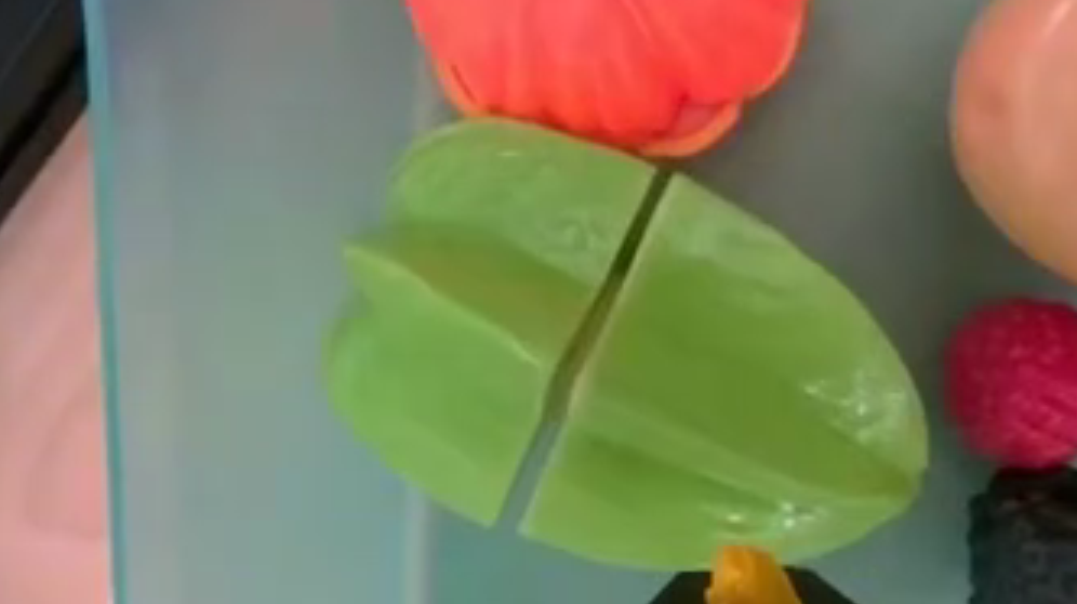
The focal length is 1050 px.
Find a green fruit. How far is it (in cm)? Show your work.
Location: (738, 427)
Endpoints: (352, 271), (921, 461)
Apparent size = sqrt((921 - 352)^2 + (461 - 271)^2) = 600 px
Real size: about 6.9 cm
Depth = focal length * real size / apparent size = 1050 * 6.9 / 600 = 12.1 cm
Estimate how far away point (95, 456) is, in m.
0.175
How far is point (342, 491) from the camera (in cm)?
16.5
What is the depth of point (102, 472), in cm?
17.6
